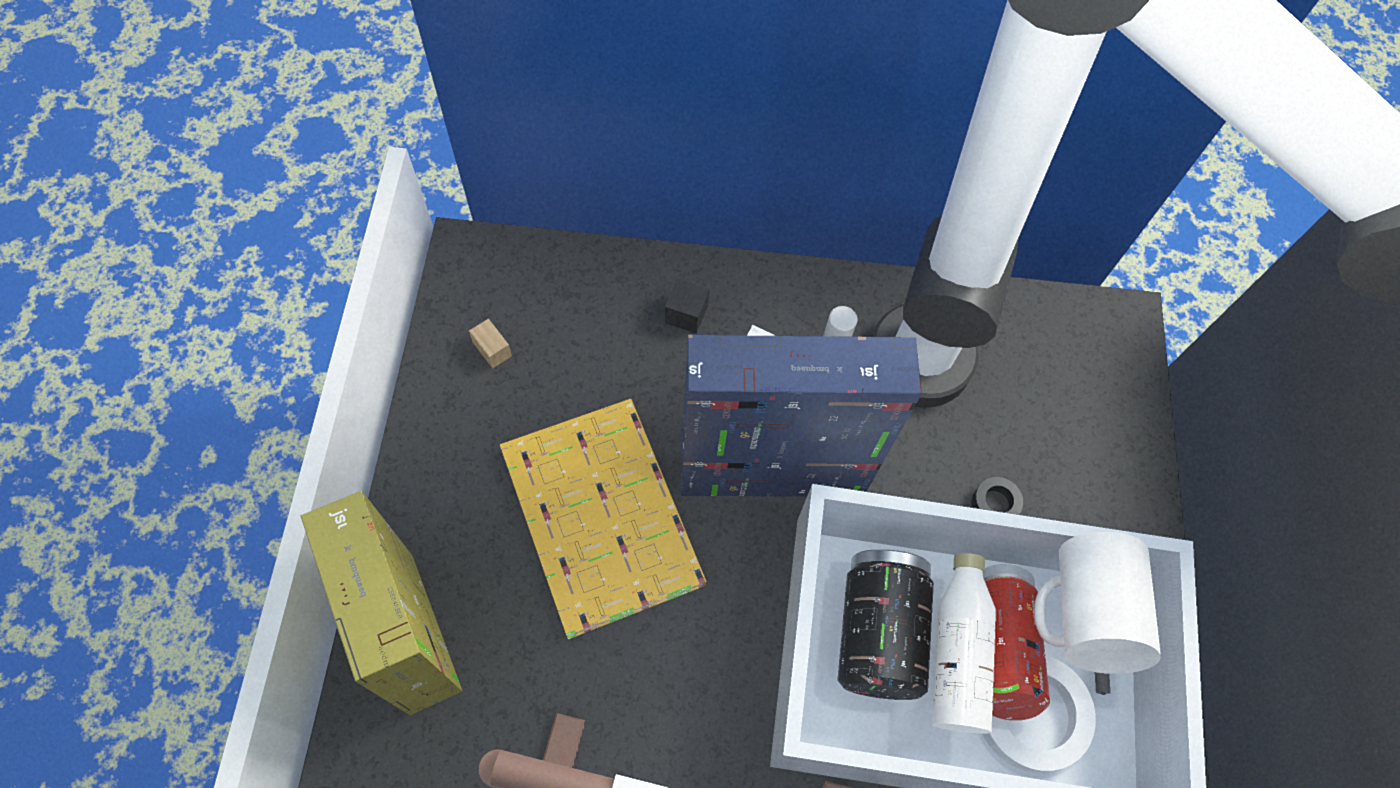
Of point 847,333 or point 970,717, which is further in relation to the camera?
point 847,333

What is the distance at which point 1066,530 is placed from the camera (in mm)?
1033

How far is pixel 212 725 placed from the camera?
1.791 meters

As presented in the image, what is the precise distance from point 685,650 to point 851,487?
9.81 inches

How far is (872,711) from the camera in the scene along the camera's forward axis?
106.8cm

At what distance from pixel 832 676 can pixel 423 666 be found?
1.372ft

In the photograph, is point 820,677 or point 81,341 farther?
point 81,341

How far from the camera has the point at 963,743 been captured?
3.473 feet

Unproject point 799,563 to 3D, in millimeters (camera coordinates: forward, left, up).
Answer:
(1054, -100, -171)

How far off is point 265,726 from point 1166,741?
845 mm

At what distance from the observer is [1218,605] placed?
1.276 m

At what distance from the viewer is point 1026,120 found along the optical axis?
2.617ft

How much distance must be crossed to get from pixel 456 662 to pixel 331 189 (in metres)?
1.480

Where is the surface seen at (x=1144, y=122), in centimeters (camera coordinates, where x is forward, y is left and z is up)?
(120.5, -51.3, 31.3)

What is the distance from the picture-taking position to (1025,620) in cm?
102.9

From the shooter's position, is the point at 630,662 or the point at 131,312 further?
the point at 131,312

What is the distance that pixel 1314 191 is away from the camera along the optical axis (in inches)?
29.81

